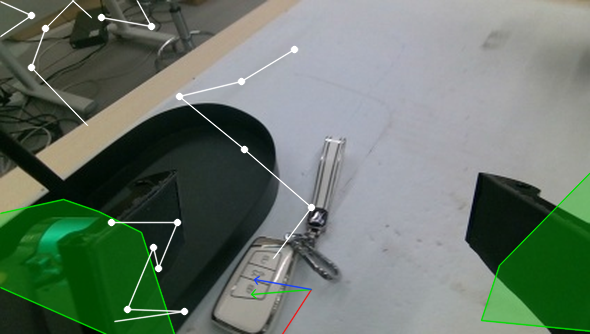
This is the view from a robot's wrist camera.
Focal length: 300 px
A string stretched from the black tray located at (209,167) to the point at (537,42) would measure 16.9 inches.
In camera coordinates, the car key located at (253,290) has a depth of 7.9 inches.
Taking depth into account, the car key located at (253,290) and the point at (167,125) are 7.6 inches apart.
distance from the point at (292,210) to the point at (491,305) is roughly 6.0 inches
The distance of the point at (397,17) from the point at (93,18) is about 87.0 inches.
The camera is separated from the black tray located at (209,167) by 11.3 inches.
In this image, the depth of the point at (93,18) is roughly 76.2 inches.
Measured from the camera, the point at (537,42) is 14.9 inches away.
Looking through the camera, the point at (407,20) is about 17.1 inches away.
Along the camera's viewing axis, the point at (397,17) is 17.4 inches out.
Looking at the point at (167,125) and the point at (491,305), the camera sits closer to the point at (491,305).
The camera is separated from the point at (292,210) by 9.9 inches.
